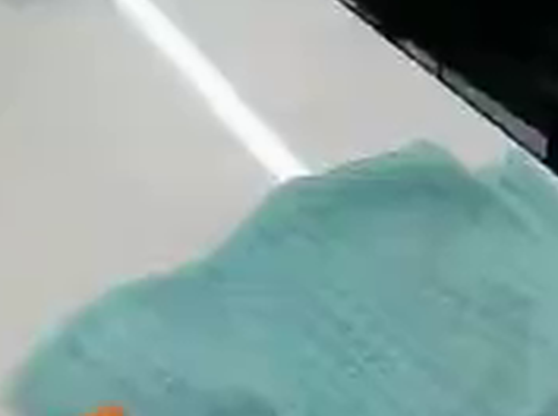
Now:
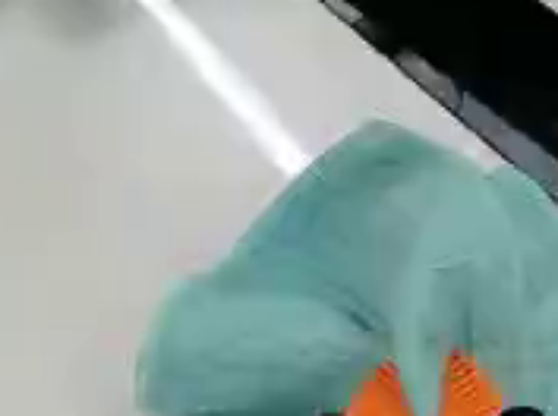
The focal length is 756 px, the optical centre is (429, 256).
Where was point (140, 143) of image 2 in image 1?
[84, 102]
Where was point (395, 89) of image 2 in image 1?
[364, 45]
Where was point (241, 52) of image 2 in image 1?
[197, 8]
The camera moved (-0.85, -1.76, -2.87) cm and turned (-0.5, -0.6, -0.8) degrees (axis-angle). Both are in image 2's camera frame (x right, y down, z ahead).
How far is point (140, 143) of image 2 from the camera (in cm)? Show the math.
Match in image 1: (84, 102)
Lens distortion: small
Corrected for the turn = (84, 102) rotated by (0.5, 0.6, 0.8) degrees = (95, 91)
Disparity in y = 91 - 143 = -52 px
Pixels from centre = 91 - 256 = -165 px
Depth = (focal length * move down - pixels from centre * move ahead) / disparity = (756 * (-1.76) - (-165) * (-2.87)) / (-52) = (-1330.56 - 473.55) / (-52) = -1804.11 / (-52) = 34.7 cm
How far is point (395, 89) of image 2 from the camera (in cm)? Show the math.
Match in image 1: (364, 45)
Lens distortion: small
Corrected for the turn = (364, 45) rotated by (0.5, 0.6, 0.8) degrees = (375, 37)
Disparity in y = 37 - 89 = -52 px
Pixels from centre = 37 - 256 = -219 px
Depth = (focal length * move down - pixels from centre * move ahead) / disparity = (756 * (-1.76) - (-219) * (-2.87)) / (-52) = (-1330.56 - 628.53) / (-52) = -1959.09 / (-52) = 37.7 cm
